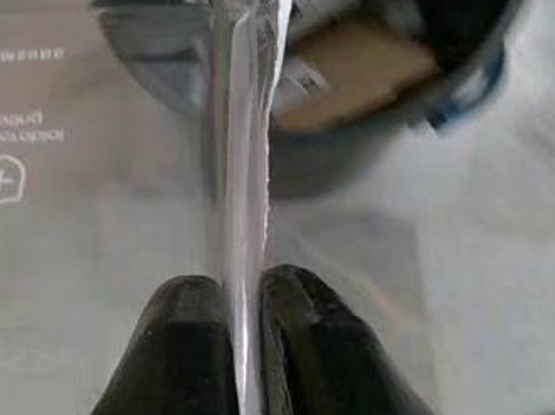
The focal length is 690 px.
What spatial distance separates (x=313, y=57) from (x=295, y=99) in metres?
0.066

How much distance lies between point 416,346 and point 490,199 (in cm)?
16.0

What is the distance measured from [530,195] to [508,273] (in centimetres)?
7.9

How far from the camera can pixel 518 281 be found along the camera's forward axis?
26.44 inches

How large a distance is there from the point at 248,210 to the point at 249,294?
0.013 metres

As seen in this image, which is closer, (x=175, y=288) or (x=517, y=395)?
(x=175, y=288)

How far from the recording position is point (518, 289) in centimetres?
67.0

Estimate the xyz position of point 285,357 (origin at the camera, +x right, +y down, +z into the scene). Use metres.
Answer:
(0.001, 0.016, 0.075)

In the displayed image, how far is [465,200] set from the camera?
27.18 inches

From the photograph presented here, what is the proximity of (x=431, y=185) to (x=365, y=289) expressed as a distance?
0.395ft

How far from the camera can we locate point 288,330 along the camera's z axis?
3.03 inches

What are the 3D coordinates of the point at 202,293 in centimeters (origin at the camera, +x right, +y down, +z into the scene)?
(-0.9, 1.1, 8.4)

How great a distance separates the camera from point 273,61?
114 mm

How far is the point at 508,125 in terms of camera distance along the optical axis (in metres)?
0.707

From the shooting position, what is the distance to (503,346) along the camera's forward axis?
2.154 ft

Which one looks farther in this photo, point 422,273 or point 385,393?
point 422,273

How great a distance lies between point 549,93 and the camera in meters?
0.716

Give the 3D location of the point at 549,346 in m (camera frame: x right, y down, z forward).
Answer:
(0.245, 0.128, 0.656)

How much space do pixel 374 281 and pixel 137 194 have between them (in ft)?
1.838

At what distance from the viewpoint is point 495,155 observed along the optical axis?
70.0cm
